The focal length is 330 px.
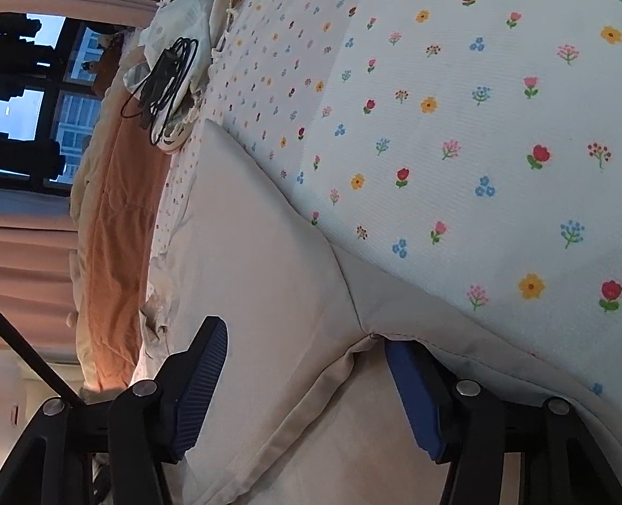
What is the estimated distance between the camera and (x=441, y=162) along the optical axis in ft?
0.36

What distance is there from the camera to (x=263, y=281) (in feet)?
0.62

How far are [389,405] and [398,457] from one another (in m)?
0.02

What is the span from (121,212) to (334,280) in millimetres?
731

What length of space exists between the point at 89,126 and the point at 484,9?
7.815 ft

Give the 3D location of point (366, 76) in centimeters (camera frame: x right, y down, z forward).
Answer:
(2.7, -8.5, 14.5)

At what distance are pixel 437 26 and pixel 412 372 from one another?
131 millimetres

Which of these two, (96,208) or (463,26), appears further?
(96,208)

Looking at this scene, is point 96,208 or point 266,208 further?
point 96,208

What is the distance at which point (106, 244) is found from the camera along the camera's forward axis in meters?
0.71

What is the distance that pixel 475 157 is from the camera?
0.10 metres

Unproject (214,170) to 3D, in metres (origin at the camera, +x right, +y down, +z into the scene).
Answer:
(-0.092, -0.078, 0.303)

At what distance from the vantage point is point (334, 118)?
16.3 centimetres

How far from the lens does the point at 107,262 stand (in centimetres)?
72.2

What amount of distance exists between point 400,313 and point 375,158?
0.215 feet

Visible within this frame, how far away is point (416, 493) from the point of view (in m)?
0.10

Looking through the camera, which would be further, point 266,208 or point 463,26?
point 266,208

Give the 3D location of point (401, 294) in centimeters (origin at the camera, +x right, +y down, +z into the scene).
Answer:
(3.2, 1.5, 11.4)

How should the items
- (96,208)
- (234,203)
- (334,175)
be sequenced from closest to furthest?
(334,175) → (234,203) → (96,208)

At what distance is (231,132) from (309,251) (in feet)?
0.65

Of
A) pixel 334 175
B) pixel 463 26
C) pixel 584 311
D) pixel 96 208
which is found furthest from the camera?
pixel 96 208

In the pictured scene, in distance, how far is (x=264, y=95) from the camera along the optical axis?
24.2 cm

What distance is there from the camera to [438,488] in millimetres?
91
